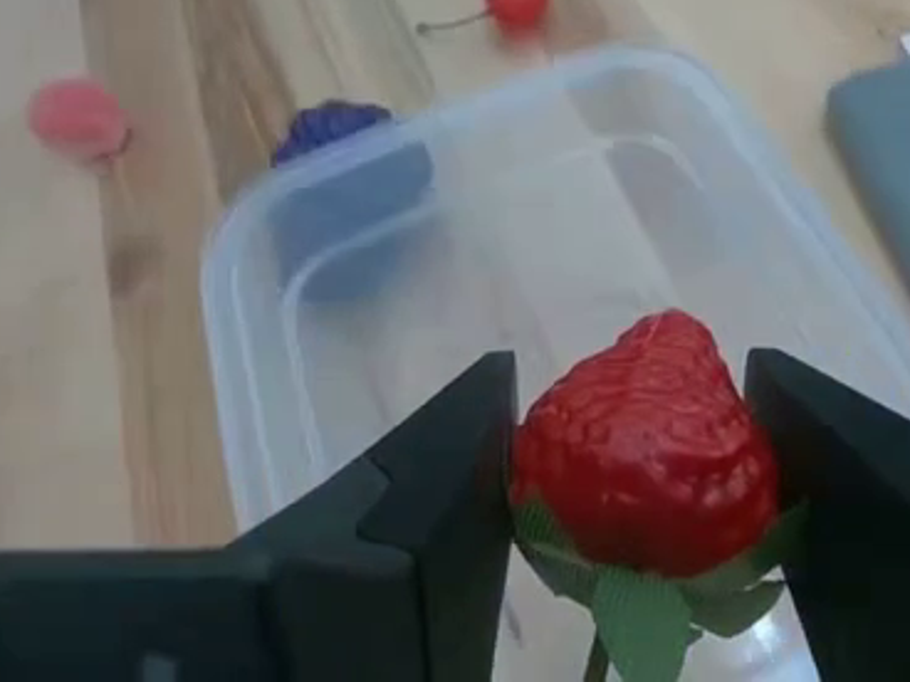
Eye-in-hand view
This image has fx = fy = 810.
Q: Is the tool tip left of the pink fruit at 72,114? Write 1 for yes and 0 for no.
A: 0
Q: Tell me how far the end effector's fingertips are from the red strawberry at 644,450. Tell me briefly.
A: Around 0.026 metres to the red strawberry at 644,450.
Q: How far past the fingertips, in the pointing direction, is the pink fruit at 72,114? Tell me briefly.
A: Still 0.199 metres.
